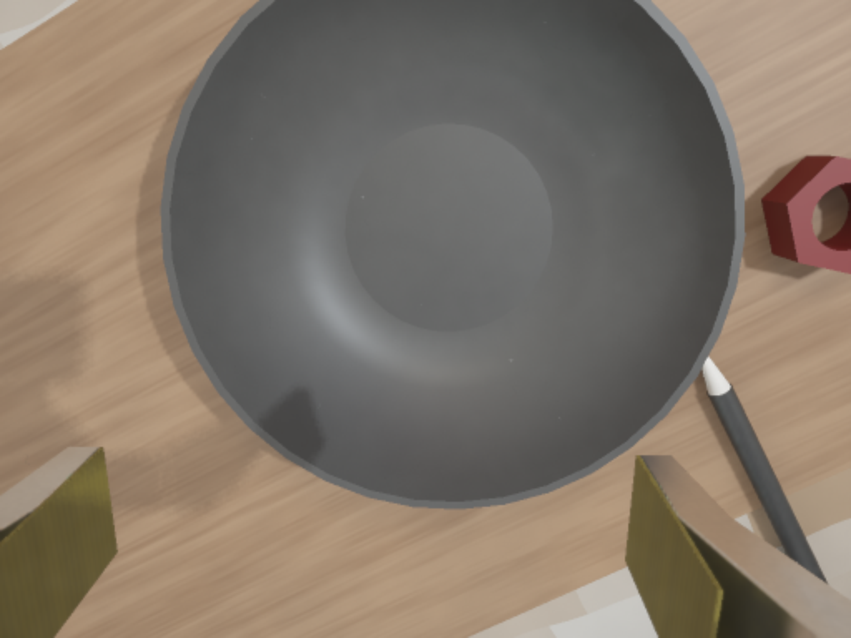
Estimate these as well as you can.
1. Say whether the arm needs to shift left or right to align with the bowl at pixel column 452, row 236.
Right.
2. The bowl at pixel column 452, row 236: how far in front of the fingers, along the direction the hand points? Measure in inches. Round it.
Around 6 in.
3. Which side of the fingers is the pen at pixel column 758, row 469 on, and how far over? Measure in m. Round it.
Right by 0.14 m.
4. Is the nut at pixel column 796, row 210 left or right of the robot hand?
Right.
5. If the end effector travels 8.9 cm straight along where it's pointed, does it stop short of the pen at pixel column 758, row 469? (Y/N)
Y.
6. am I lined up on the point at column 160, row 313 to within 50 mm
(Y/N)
N.
